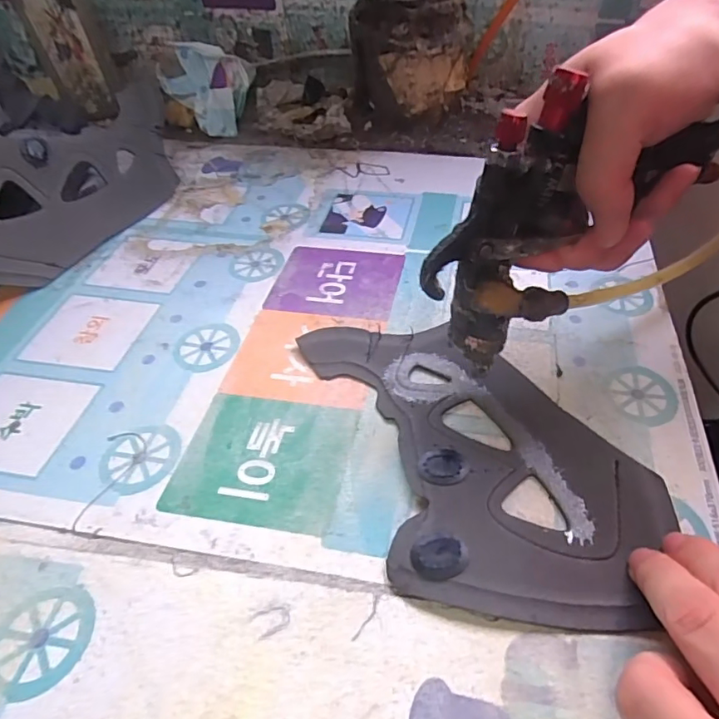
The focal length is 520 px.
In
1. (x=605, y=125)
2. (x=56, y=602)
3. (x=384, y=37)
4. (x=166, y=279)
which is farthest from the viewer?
(x=384, y=37)

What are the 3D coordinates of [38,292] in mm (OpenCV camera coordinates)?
(-224, -49, 385)

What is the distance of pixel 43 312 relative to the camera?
37.2 cm

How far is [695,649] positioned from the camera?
0.150 meters

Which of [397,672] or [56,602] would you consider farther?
[56,602]

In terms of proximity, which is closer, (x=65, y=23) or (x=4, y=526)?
(x=4, y=526)

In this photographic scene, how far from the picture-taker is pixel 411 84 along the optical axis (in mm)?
470

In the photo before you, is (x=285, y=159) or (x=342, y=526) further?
(x=285, y=159)

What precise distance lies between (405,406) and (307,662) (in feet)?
0.413

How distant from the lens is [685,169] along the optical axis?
0.736ft

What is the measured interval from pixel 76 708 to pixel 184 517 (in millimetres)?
76

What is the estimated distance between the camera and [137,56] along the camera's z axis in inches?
25.60

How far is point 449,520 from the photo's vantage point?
233 mm

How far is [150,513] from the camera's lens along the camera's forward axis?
264mm

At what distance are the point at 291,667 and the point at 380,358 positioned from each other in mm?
159

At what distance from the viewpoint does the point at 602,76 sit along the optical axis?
0.187 m

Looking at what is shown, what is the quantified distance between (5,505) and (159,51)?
58.4 centimetres

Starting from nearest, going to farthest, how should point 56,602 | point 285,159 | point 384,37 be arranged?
point 56,602 < point 384,37 < point 285,159

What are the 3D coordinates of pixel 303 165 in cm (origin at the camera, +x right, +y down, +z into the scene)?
(-5.1, -18.4, 48.5)

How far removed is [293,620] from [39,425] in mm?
187

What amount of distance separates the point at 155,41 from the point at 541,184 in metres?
0.621

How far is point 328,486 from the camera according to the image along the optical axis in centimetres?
26.1

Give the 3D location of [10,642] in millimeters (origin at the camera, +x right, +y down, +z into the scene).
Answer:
(-140, 114, 231)
